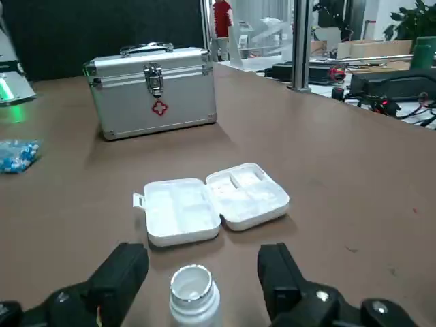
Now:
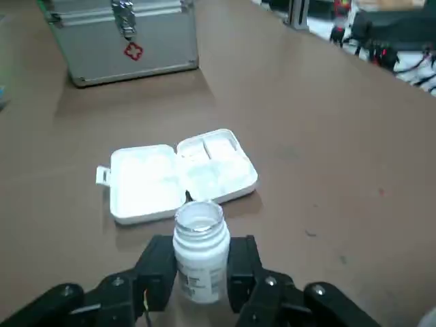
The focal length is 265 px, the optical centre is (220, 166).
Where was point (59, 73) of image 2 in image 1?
[90, 132]
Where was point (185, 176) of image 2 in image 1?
[217, 203]
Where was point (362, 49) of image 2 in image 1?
[363, 103]
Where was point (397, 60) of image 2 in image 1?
[398, 109]
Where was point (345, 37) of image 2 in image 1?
[345, 95]
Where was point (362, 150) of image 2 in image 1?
[384, 177]
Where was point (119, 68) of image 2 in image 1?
[146, 123]
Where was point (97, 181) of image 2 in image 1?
[134, 204]
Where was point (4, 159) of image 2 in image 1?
[39, 198]
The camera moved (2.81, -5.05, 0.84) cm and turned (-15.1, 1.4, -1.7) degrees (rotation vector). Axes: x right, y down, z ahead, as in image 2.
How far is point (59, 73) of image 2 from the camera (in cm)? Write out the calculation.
Match in image 1: (90, 132)
Lens distortion: small
Without the rotation = (90, 132) rotated by (15.1, -1.4, 1.7) degrees = (74, 51)
Disparity in y = 51 - 73 = -22 px
Pixels from centre = 51 - 166 = -115 px
Depth = (focal length * move down - pixels from centre * move ahead) / disparity = (265 * (-5.05) - (-115) * 0.84) / (-22) = (-1338.25 - (-96.6)) / (-22) = -1241.65 / (-22) = 56.4 cm
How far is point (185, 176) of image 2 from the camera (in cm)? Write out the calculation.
Match in image 1: (217, 203)
Lens distortion: small
Without the rotation = (217, 203) rotated by (15.1, -1.4, 1.7) degrees = (210, 133)
Disparity in y = 133 - 176 = -43 px
Pixels from centre = 133 - 166 = -33 px
Depth = (focal length * move down - pixels from centre * move ahead) / disparity = (265 * (-5.05) - (-33) * 0.84) / (-43) = (-1338.25 - (-27.72)) / (-43) = -1310.53 / (-43) = 30.5 cm
